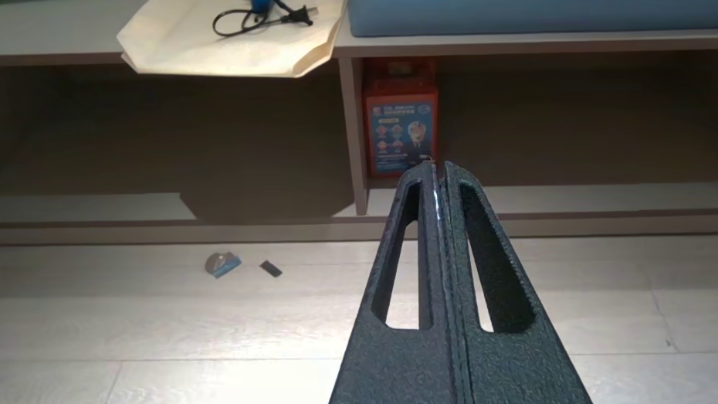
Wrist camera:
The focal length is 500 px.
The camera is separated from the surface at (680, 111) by 108.2 cm.
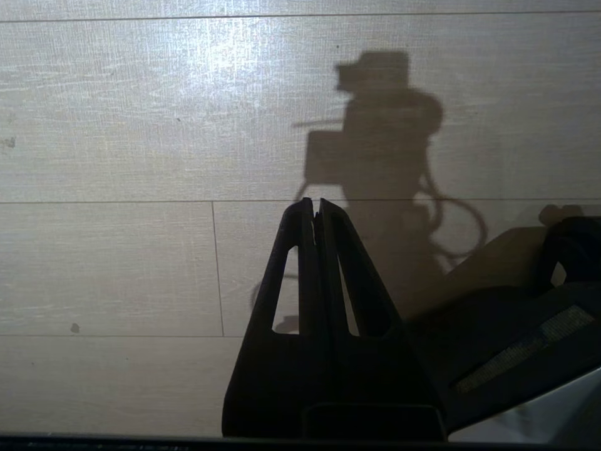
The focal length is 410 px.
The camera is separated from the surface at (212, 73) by 42.4 cm.
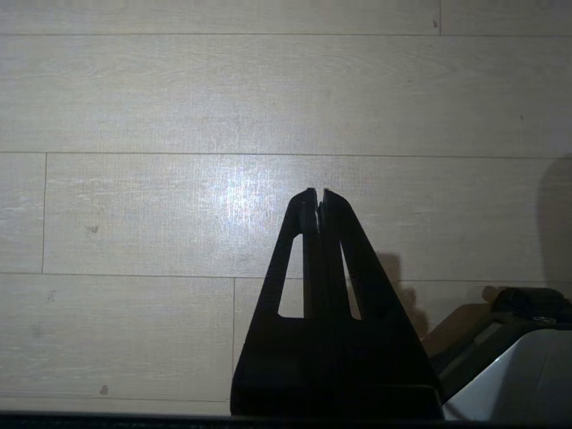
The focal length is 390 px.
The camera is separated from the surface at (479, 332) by 41.8 cm.
